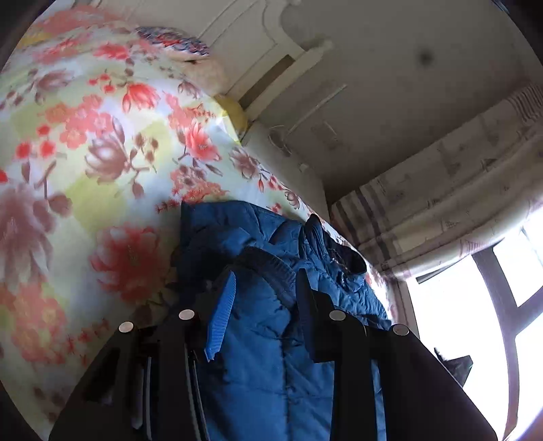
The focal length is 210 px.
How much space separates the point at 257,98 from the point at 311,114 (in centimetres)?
28.9

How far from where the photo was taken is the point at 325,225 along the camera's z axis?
504mm

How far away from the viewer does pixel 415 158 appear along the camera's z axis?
2.716ft

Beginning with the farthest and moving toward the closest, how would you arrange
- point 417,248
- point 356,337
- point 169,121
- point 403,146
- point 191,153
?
point 403,146
point 417,248
point 191,153
point 169,121
point 356,337

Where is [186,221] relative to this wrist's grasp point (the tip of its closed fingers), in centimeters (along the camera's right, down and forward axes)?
(-9.1, -3.8, 7.6)

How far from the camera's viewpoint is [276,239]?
0.310 meters

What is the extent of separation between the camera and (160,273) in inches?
6.68

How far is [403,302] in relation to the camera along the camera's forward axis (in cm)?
63.9

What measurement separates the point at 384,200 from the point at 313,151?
0.472 meters

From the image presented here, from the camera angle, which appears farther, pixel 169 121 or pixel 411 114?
pixel 411 114

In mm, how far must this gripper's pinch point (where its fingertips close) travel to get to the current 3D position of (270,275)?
30

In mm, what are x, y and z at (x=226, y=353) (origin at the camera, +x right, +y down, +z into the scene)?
(-35, 95, 130)

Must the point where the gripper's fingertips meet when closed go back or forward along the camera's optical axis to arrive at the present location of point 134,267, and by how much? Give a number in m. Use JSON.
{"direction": "forward", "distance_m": 0.023}

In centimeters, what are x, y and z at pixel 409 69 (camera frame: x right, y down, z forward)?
(71.7, -81.4, 68.5)

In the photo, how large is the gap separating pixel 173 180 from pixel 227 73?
34.71 inches

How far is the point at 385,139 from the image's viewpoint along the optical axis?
1.002m

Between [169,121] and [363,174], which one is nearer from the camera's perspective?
[169,121]

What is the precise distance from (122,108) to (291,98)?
3.076ft

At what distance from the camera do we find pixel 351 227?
100.1cm

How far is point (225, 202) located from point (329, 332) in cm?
22.3

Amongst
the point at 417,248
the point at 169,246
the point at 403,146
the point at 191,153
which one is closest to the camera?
the point at 169,246

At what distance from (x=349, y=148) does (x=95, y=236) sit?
1.195 m

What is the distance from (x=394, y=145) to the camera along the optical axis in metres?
1.015

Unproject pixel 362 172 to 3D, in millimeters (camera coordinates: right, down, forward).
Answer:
(545, -315, 1168)

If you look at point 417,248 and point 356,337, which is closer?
point 356,337

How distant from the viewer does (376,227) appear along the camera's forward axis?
3.037 ft

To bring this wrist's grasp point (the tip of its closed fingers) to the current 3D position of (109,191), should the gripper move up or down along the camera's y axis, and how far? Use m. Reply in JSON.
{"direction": "up", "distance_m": 0.065}
